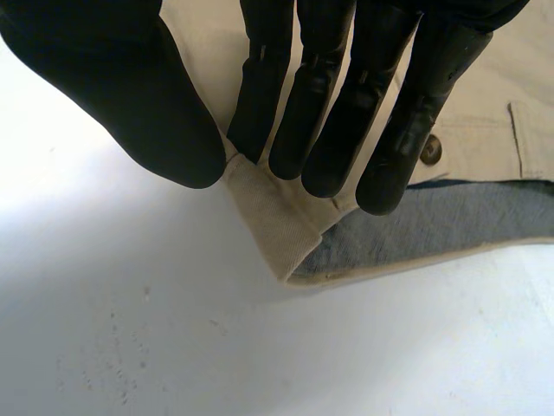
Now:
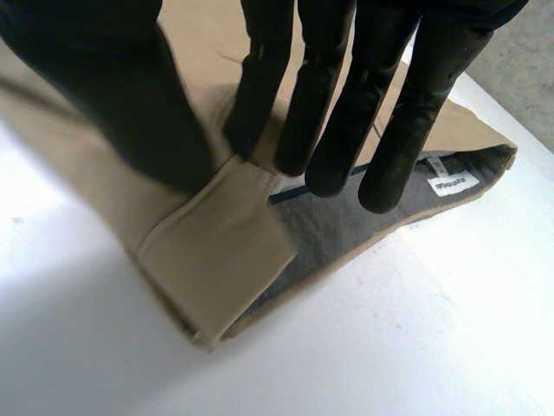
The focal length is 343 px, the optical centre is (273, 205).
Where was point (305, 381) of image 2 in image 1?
[391, 325]
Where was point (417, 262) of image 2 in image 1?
[519, 263]
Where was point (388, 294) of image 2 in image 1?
[480, 282]
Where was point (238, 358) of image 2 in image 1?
[348, 292]
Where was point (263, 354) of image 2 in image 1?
[366, 295]
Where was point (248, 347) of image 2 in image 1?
[356, 287]
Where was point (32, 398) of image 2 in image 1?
[225, 274]
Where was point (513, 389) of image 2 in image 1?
out of view
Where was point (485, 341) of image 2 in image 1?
out of view
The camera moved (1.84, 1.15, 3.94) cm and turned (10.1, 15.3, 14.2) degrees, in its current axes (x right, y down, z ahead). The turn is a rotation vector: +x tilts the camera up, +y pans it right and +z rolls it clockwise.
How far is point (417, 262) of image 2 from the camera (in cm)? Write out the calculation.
In image 1: (519, 263)
Lens distortion: small
Without the rotation = (519, 263) rotated by (-10.1, -15.3, -14.2) degrees = (418, 269)
Shift in y = 269 - 262 = 7 px, too small to triangulate
Depth by eye: about 20.6 cm
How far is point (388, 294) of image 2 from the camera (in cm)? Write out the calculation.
In image 1: (480, 282)
Lens distortion: small
Without the rotation = (480, 282) rotated by (-10.1, -15.3, -14.2) degrees = (394, 295)
Shift in x = 394 - 388 = 6 px, too small to triangulate
Depth by eye: about 17.8 cm
